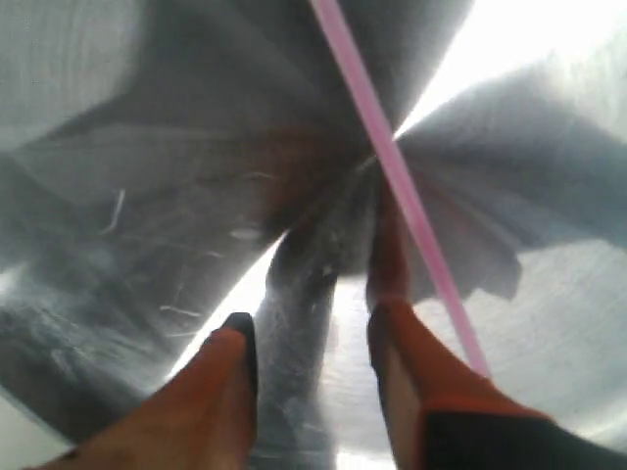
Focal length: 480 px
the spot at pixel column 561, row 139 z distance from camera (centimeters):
11
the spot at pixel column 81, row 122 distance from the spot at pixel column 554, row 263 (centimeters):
12
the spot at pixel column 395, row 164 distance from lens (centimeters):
11
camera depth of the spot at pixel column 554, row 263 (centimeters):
12
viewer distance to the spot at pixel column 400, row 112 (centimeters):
11
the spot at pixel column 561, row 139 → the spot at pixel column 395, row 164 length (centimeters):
4
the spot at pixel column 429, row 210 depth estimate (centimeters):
12
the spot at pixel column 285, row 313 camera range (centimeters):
14
